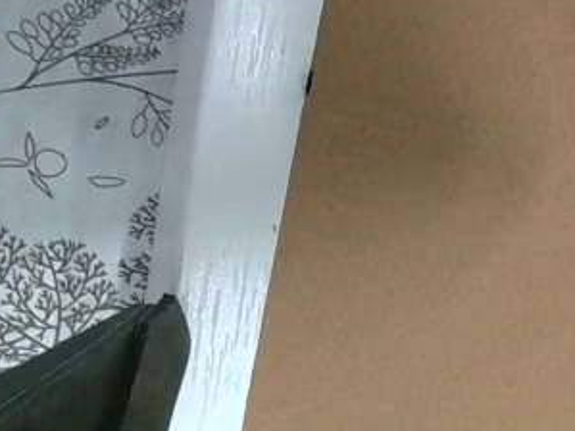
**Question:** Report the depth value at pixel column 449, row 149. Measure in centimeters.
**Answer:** It's about 17 centimeters away.

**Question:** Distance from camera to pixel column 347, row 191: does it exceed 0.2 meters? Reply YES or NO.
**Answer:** NO

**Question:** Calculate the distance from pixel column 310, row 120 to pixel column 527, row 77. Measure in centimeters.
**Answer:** Approximately 5 centimeters.

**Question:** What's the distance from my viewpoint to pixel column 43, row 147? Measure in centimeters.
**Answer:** It's roughly 16 centimeters from the lens.

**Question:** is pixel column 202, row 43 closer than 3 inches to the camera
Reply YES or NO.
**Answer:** NO

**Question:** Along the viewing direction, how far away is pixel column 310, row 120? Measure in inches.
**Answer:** Maybe 7 inches.

